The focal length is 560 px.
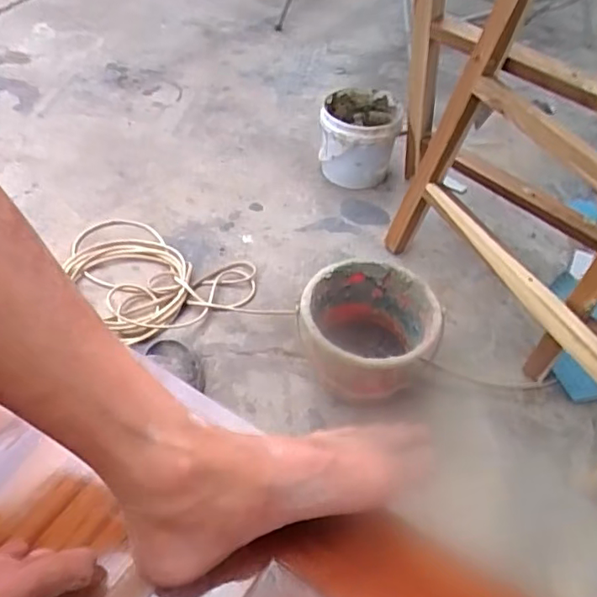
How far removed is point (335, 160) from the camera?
1.362 metres

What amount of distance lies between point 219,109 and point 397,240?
2.492 feet

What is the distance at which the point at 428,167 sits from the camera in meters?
1.161

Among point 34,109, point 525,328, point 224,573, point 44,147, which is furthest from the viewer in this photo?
point 34,109

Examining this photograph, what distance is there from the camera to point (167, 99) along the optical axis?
1.717 m

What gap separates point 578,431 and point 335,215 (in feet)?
2.224

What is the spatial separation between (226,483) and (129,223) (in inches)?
40.60

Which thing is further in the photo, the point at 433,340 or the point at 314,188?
the point at 314,188

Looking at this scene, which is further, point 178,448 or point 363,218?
point 363,218

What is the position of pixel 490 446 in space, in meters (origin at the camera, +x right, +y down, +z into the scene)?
(0.321, 0.248, 0.938)

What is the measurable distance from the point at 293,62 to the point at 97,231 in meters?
1.028

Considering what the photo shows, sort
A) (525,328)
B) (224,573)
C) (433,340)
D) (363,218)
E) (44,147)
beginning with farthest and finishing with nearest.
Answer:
(44,147), (363,218), (525,328), (433,340), (224,573)

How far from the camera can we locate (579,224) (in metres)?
1.180

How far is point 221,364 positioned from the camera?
3.404 ft

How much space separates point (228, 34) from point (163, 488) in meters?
2.033

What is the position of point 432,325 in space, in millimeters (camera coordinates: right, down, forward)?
(213, 43, 891)

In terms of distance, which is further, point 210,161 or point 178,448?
point 210,161

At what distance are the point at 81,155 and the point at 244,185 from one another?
18.20 inches

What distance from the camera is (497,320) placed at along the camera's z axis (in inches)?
45.07

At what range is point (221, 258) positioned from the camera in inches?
47.51

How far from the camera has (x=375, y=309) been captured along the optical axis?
3.390 feet

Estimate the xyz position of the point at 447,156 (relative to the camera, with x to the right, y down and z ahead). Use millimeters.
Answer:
(296, -281, 1113)

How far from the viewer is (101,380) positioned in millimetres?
335
